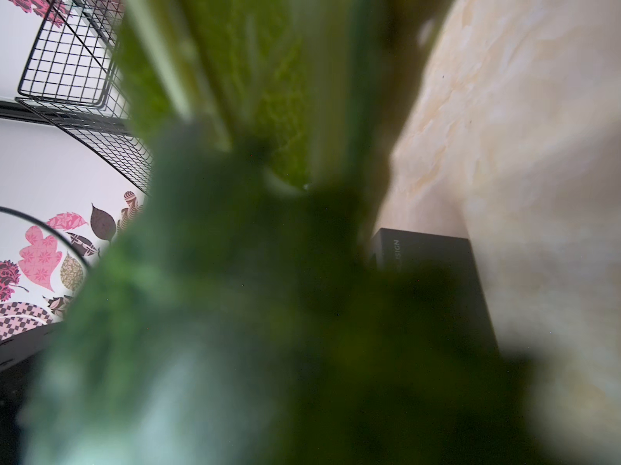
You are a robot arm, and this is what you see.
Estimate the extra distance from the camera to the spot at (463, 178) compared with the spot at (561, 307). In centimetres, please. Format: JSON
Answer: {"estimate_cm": 7.2}
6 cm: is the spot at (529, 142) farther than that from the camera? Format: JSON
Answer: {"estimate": true}
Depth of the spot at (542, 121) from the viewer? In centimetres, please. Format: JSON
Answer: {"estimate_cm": 12.6}
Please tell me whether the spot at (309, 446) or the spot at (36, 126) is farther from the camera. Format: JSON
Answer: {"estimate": "spot at (36, 126)"}
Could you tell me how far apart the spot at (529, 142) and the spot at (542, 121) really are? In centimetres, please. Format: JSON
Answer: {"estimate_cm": 1.0}
